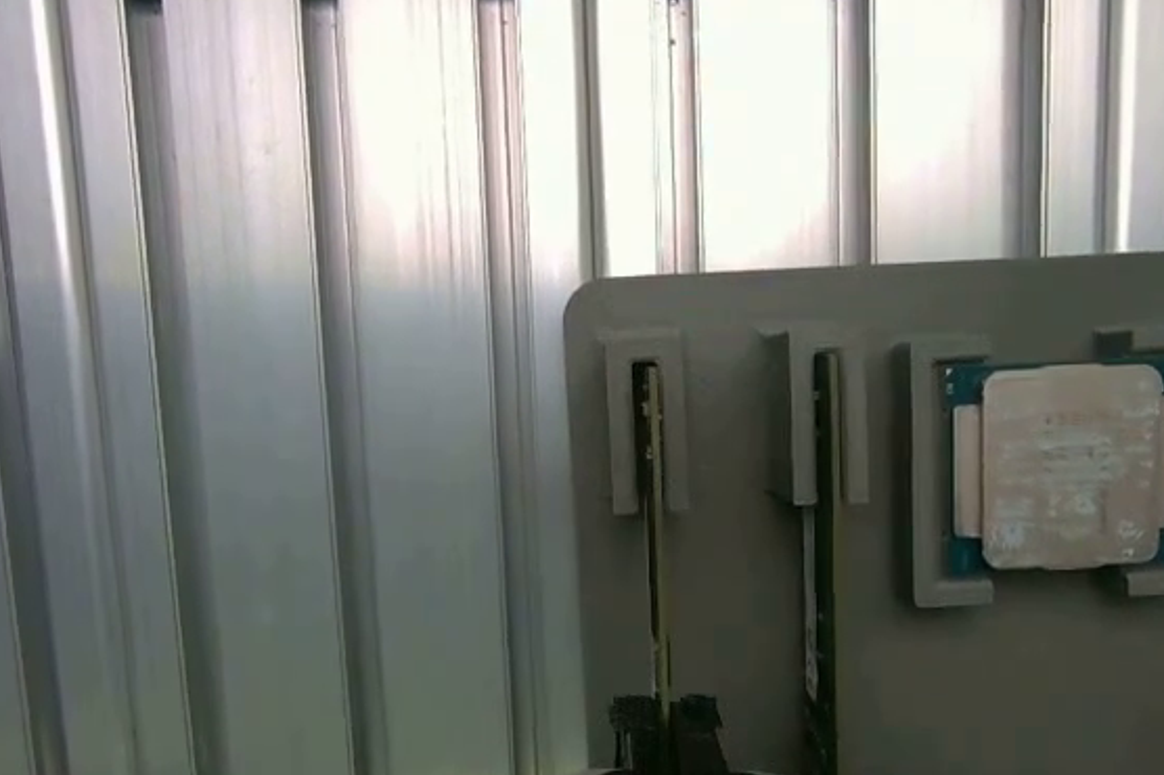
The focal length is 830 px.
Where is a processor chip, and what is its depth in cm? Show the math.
Pixel: (1070, 466)
Opposite edges: (1075, 365), (1075, 568)
Apparent size = 568 - 365 = 203 px
Real size ~ 4.3 cm
Depth = focal length * real size / apparent size = 830 * 4.3 / 203 = 17.6 cm
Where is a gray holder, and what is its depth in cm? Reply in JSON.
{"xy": [1035, 732], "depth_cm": 19.2}
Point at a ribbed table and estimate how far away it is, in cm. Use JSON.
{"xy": [258, 482], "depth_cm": 19.5}
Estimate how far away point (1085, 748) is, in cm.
19.2
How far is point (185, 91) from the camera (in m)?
0.19
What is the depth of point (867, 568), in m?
0.19
